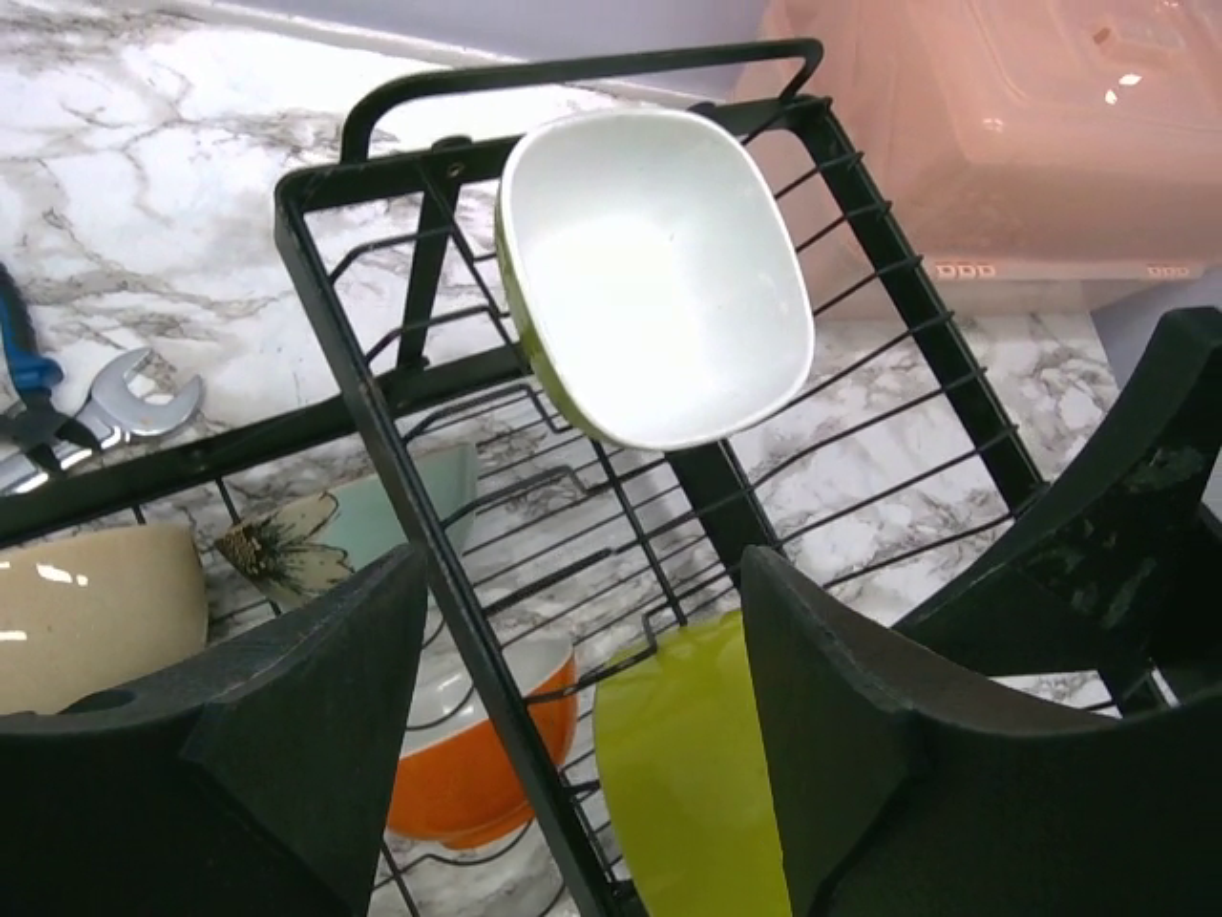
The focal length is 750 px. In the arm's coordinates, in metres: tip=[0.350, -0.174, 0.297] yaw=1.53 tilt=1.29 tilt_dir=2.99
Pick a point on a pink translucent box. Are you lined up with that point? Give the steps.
Pink translucent box: pixel (1037, 134)
Going straight down, the gripper lands at: (397, 697)
Offset right in the image ≈ 0.290 m
Offset up in the image ≈ 0.297 m
Image right, in the arm's axes = (cos(yaw), sin(yaw)) = (cos(1.53), sin(1.53)) = (0.041, 0.999)
Image up, in the arm's axes = (-sin(yaw), cos(yaw)) = (-0.999, 0.041)
Move = offset right × image right + offset up × image up = 0.290 × (0.041, 0.999) + 0.297 × (-0.999, 0.041) = (-0.285, 0.302) m
Goal = tip + move = (0.350, -0.174) + (-0.285, 0.302) = (0.065, 0.128) m
Length of the move = √((-0.285)² + 0.302²) = 0.415 m
Lined up (within 0.02 m)? 0.415 ≥ 0.02, so no
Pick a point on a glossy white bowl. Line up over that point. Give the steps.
Glossy white bowl: pixel (655, 287)
Going straight down, the gripper lands at: (397, 697)
Offset right in the image ≈ 0.044 m
Offset up in the image ≈ 0.118 m
Image right, in the arm's axes = (cos(yaw), sin(yaw)) = (cos(1.53), sin(1.53)) = (0.041, 0.999)
Image up, in the arm's axes = (-sin(yaw), cos(yaw)) = (-0.999, 0.041)
Move = offset right × image right + offset up × image up = 0.044 × (0.041, 0.999) + 0.118 × (-0.999, 0.041) = (-0.116, 0.049) m
Goal = tip + move = (0.350, -0.174) + (-0.116, 0.049) = (0.234, -0.125) m
Length of the move = √((-0.116)² + 0.049²) = 0.126 m
Lined up before the move (within 0.02 m)? 0.126 ≥ 0.02, so no
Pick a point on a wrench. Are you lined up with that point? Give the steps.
Wrench: pixel (121, 419)
Going straight down, the gripper lands at: (397, 697)
Offset right in the image ≈ -0.153 m
Offset up in the image ≈ 0.128 m
Image right, in the arm's axes = (cos(yaw), sin(yaw)) = (cos(1.53), sin(1.53)) = (0.041, 0.999)
Image up, in the arm's axes = (-sin(yaw), cos(yaw)) = (-0.999, 0.041)
Move = offset right × image right + offset up × image up = -0.153 × (0.041, 0.999) + 0.128 × (-0.999, 0.041) = (-0.134, -0.148) m
Goal = tip + move = (0.350, -0.174) + (-0.134, -0.148) = (0.216, -0.322) m
Length of the move = √((-0.134)² + (-0.148)²) = 0.200 m
Lined up (within 0.02 m)? 0.200 ≥ 0.02, so no
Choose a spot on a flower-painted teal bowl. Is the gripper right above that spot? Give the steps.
Flower-painted teal bowl: pixel (298, 549)
Going straight down, the gripper lands at: (397, 697)
Offset right in the image ≈ -0.058 m
Offset up in the image ≈ 0.044 m
Image right, in the arm's axes = (cos(yaw), sin(yaw)) = (cos(1.53), sin(1.53)) = (0.041, 0.999)
Image up, in the arm's axes = (-sin(yaw), cos(yaw)) = (-0.999, 0.041)
Move = offset right × image right + offset up × image up = -0.058 × (0.041, 0.999) + 0.044 × (-0.999, 0.041) = (-0.046, -0.056) m
Goal = tip + move = (0.350, -0.174) + (-0.046, -0.056) = (0.304, -0.230) m
Length of the move = √((-0.046)² + (-0.056)²) = 0.072 m
Lined up (within 0.02 m)? 0.072 ≥ 0.02, so no
